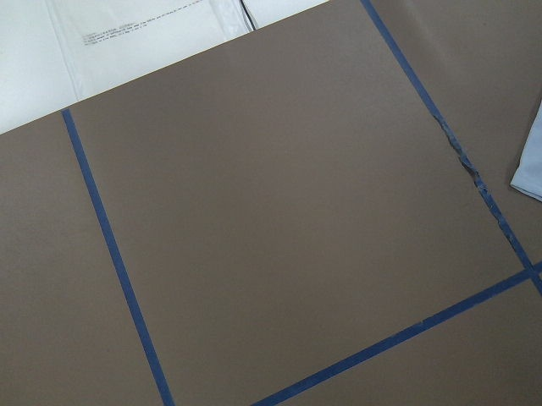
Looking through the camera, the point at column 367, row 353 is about 16 inches away.
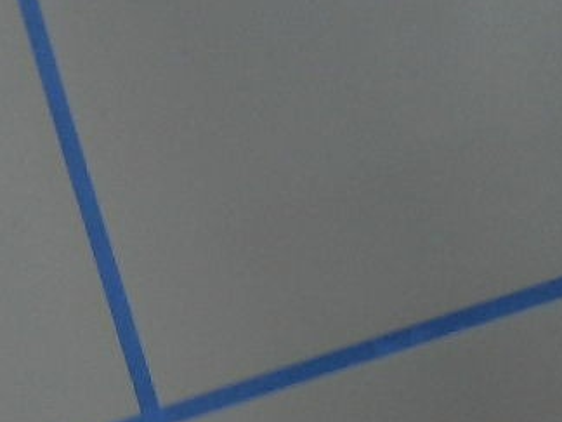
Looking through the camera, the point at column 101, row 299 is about 16 inches away.
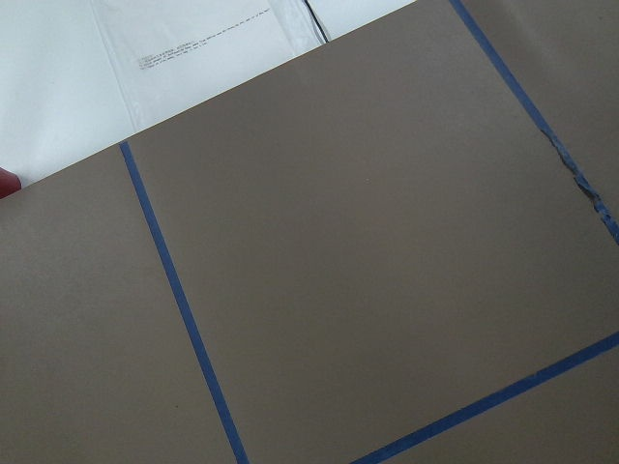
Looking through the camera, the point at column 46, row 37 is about 26 inches away.
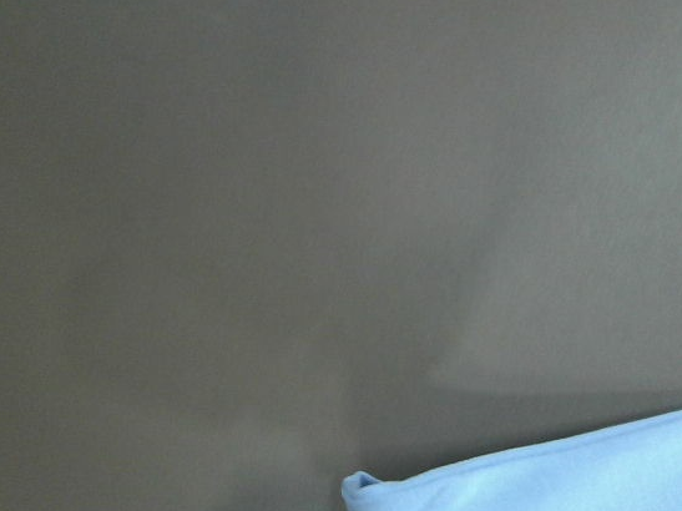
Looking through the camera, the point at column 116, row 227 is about 8 inches away.
